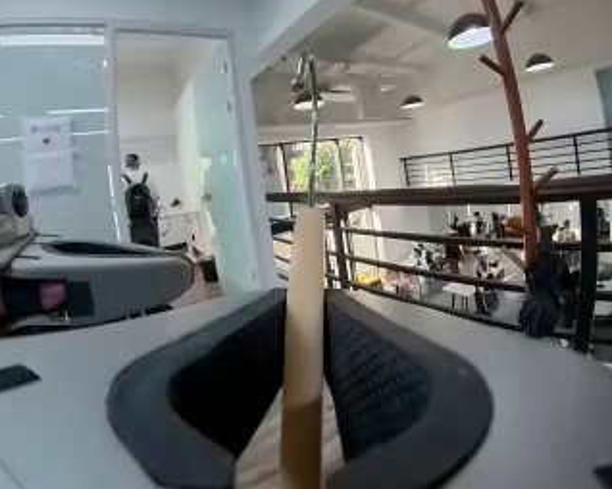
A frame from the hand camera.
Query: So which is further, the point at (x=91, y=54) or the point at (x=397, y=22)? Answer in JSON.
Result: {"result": "point at (x=397, y=22)"}
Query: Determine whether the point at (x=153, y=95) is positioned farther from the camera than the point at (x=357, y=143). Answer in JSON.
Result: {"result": false}
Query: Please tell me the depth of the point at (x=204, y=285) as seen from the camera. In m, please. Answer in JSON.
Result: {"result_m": 3.53}
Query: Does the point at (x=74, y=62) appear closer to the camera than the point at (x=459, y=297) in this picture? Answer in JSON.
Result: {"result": true}
